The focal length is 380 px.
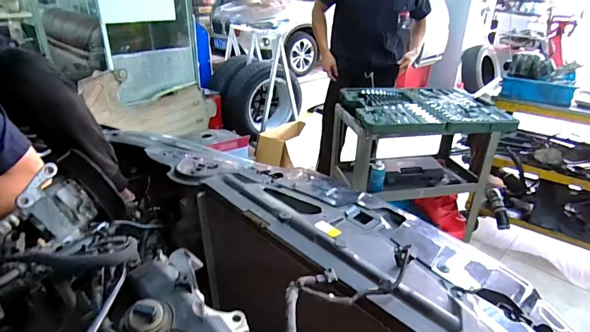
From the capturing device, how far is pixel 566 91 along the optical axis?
161.1 cm

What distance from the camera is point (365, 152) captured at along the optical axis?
1.577 m

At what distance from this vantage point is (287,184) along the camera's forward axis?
91.9 cm

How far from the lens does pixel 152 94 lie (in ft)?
7.617

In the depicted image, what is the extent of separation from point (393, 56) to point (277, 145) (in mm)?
979

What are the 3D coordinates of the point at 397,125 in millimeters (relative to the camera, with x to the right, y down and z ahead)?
(407, -163, 1494)

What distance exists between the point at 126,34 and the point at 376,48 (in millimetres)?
1502

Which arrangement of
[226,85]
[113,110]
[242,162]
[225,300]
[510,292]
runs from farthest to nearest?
[226,85] > [113,110] > [242,162] > [225,300] > [510,292]

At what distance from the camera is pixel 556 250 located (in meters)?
2.104

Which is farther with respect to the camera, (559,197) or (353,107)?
(559,197)

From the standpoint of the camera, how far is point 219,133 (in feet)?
8.212

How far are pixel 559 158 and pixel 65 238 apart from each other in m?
2.030

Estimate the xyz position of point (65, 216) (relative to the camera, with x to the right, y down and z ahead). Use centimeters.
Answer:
(-31.3, 6.9, 51.2)

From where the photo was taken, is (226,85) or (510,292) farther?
(226,85)

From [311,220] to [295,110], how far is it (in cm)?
211.9

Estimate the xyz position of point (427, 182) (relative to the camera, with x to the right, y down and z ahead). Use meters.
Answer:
(0.652, 0.081, 1.846)

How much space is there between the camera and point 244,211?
744 mm

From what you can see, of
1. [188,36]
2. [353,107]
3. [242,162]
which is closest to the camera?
[242,162]

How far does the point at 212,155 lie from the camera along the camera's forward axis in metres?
1.088

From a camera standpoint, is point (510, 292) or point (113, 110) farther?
point (113, 110)

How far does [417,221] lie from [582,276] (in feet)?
5.673

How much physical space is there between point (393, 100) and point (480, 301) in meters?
1.216

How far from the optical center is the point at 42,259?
411 mm
